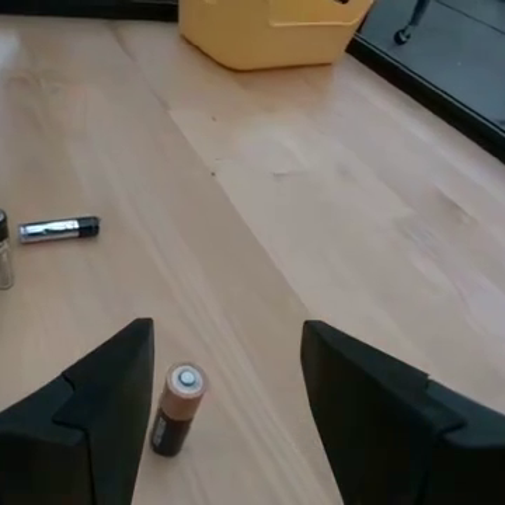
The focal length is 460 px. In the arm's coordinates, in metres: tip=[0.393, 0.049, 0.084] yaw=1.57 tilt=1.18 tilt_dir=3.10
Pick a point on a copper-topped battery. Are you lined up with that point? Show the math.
Copper-topped battery: pixel (174, 407)
Going straight down, the gripper lands at: (187, 483)
Gap right in the image ≈ -0.009 m
Gap up in the image ≈ 0.009 m
Image right, in the arm's axes = (cos(yaw), sin(yaw)) = (cos(1.57), sin(1.57)) = (0.001, 1.000)
Image up, in the arm's axes = (-sin(yaw), cos(yaw)) = (-1.000, 0.001)
Move = gap right · image right + gap up · image up = -0.009 · (0.001, 1.000) + 0.009 · (-1.000, 0.001) = (-0.009, -0.009) m
Goal = tip + move = (0.393, 0.049) + (-0.009, -0.009) = (0.384, 0.040) m
Distance to move = √((-0.009)² + (-0.009)²) = 0.013 m
Lined up (within 0.02 m)? 0.013 < 0.02, so yes
